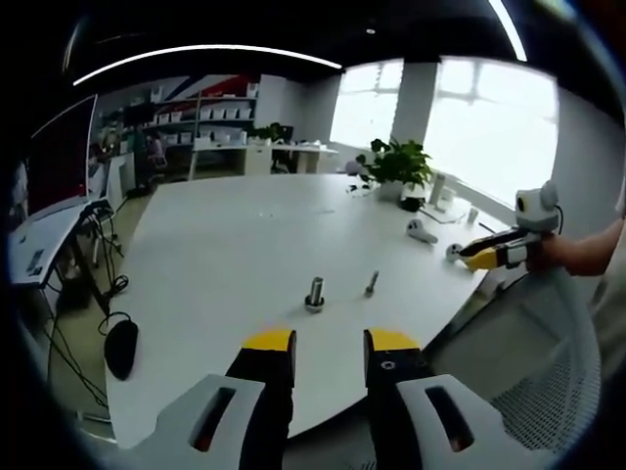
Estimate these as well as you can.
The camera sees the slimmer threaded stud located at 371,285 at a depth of 412 millimeters.
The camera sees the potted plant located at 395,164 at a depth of 1001 millimeters.
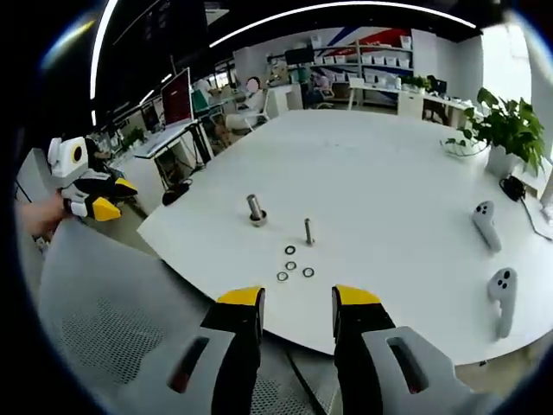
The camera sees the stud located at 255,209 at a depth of 353 millimeters.
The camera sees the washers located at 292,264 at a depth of 295 millimeters.
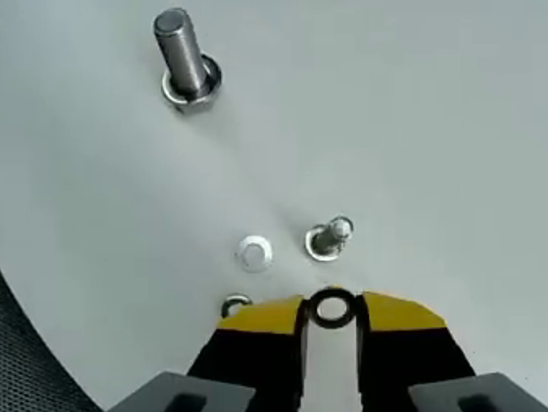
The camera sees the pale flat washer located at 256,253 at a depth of 184 millimeters.
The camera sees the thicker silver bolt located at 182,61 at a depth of 159 millimeters.
